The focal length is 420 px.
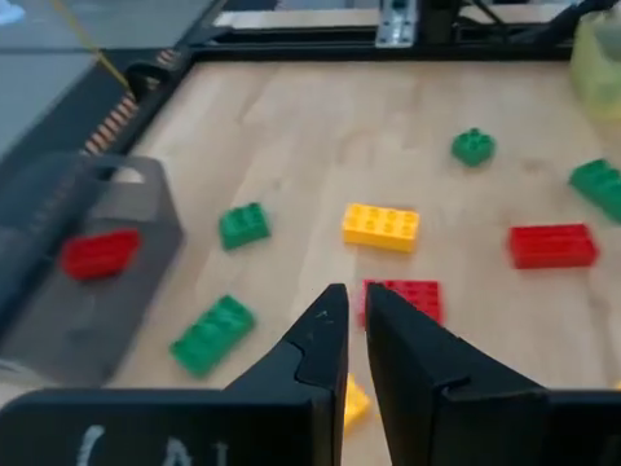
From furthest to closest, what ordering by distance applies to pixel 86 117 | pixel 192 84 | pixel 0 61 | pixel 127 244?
1. pixel 0 61
2. pixel 86 117
3. pixel 192 84
4. pixel 127 244

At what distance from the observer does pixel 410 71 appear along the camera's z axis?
574 millimetres

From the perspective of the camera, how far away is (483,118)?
1.604 feet

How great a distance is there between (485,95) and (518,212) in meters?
0.20

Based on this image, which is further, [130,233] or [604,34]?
[604,34]

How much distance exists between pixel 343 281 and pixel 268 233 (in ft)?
0.29

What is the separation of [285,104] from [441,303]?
35.1 cm

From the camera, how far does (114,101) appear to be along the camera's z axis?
2350 mm

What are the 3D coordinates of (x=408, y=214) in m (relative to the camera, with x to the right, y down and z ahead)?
(0.088, -0.017, 0.377)

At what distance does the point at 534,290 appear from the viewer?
1.097ft

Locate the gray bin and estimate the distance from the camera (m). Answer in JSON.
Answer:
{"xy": [93, 221], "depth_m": 0.445}

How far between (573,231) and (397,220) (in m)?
0.14

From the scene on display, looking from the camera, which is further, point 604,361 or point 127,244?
point 127,244

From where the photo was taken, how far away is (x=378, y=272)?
36.4cm

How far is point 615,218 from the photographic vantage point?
1.207 feet

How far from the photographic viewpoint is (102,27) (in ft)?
10.03

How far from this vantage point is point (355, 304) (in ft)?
1.13

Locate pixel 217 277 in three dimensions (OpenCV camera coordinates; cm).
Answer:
(-8.4, 4.0, 38.1)
